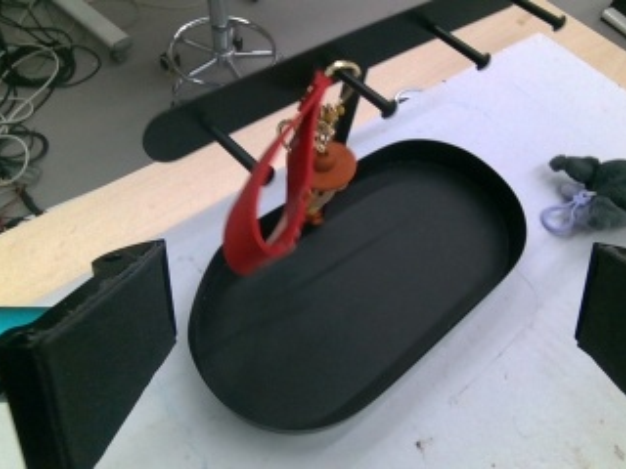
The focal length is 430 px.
Report the longest visible dimension of the black oval tray. Use centimetres. Reply in plain English.
Answer: Based on the photo, the length of the black oval tray is estimated at 29 centimetres.
For a 5.9 centimetres opening, is the black oval tray narrow enough?
Answer: no
Guess how far the black oval tray is from the lens. Use centimetres. Reply in plain English.
Answer: From where the picture was taken, the black oval tray is about 32 centimetres away.
